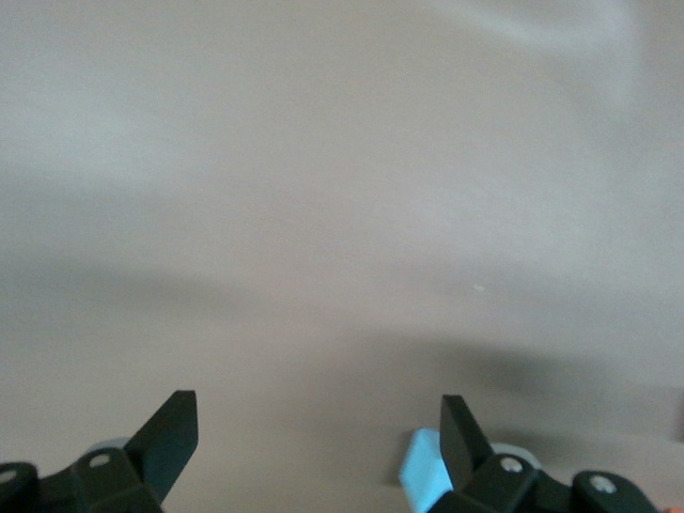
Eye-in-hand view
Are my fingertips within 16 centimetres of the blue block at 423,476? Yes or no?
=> no
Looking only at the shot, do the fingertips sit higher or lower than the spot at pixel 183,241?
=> lower
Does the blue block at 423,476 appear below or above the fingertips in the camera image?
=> below
